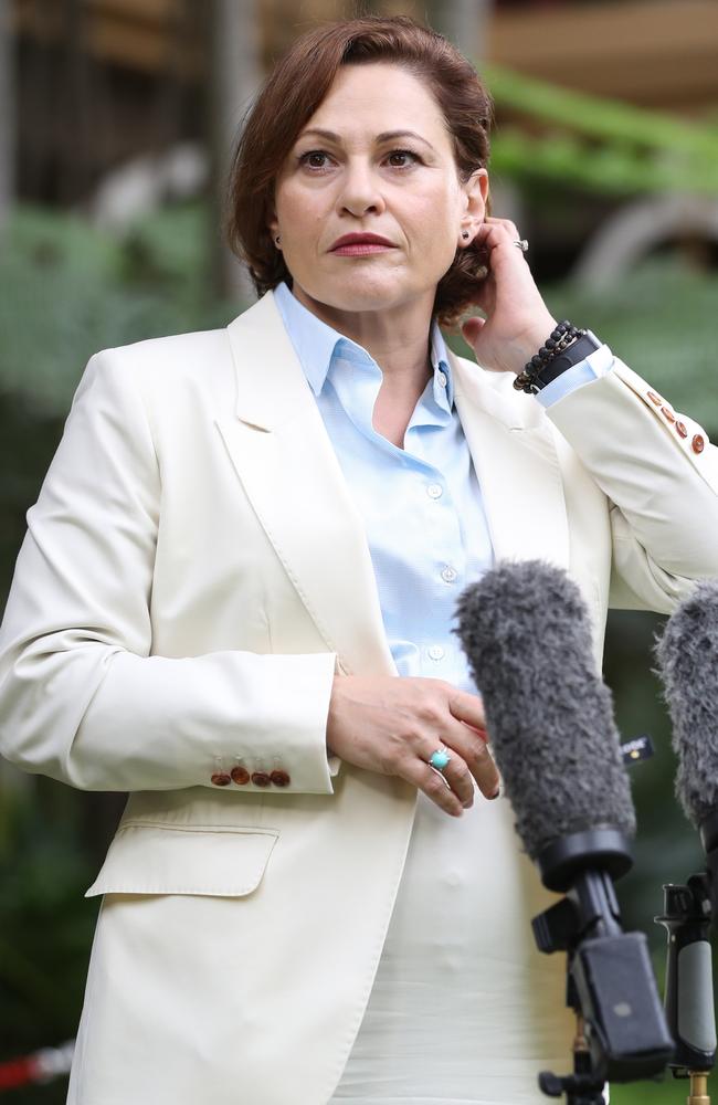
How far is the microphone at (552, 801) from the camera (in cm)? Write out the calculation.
Edge pixels: (508, 562), (603, 1104)
True size across the view ≈ 36.1 cm
Apparent size = √((603 − 508)² + (1104 − 562)²) = 550 px
Focal length ≈ 6800 px
Depth = focal length × true size / apparent size = 6800 × 36.1 / 550 = 446.3 cm
